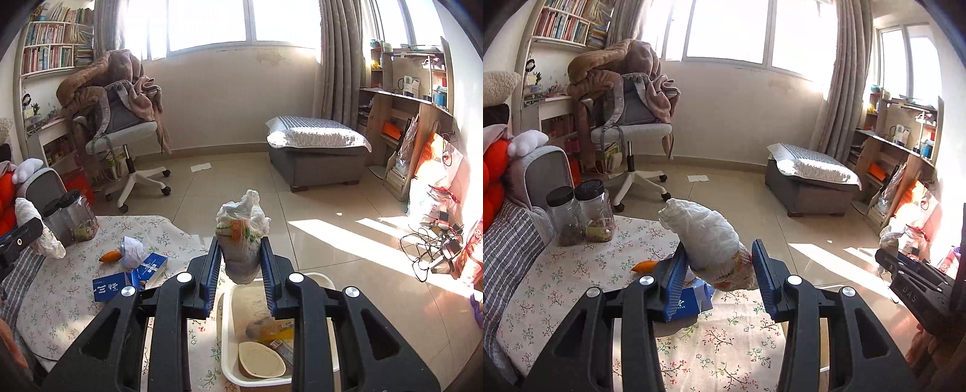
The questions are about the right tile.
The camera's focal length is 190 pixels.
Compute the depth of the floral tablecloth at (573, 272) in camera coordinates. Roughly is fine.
The depth is 34 centimetres.
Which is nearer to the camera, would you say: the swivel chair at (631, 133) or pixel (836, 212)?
Should be the swivel chair at (631, 133).
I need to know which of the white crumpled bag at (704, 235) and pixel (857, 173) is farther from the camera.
pixel (857, 173)
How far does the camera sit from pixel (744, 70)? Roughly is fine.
The camera is 141 centimetres from pixel (744, 70).
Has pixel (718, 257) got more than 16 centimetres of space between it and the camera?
no
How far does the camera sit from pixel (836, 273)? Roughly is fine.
76 centimetres from the camera.
